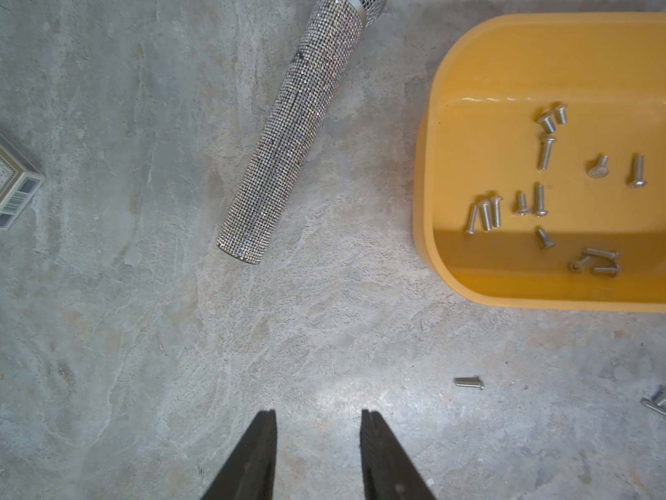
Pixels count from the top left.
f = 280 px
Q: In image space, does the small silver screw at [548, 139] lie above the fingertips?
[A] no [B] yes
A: B
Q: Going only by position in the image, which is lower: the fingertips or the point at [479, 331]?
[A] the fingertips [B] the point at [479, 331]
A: A
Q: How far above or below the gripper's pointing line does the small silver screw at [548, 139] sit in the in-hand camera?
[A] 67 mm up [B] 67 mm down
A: A
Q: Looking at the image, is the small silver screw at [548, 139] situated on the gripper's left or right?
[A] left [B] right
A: B
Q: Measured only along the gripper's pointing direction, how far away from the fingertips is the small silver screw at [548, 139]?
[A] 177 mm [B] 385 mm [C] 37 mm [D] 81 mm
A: A
